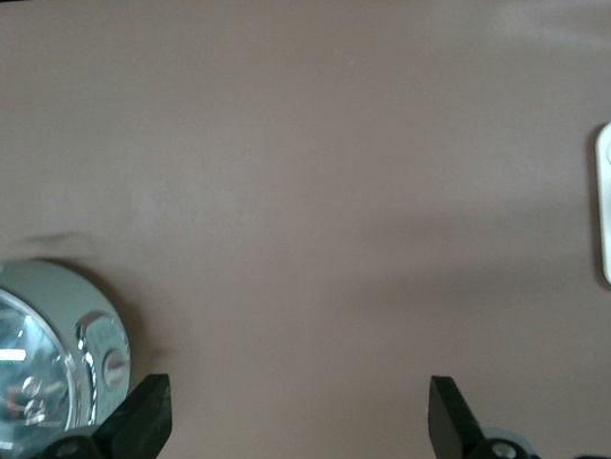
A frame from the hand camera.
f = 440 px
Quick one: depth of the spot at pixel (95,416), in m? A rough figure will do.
0.47 metres.
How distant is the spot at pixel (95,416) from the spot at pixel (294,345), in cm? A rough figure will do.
23 centimetres.
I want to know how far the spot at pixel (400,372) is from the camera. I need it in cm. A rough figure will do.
56 centimetres.
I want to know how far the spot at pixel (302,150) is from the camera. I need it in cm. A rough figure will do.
55 centimetres.
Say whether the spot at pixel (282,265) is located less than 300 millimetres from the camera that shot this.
No.
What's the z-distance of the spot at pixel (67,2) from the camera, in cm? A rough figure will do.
56 centimetres.
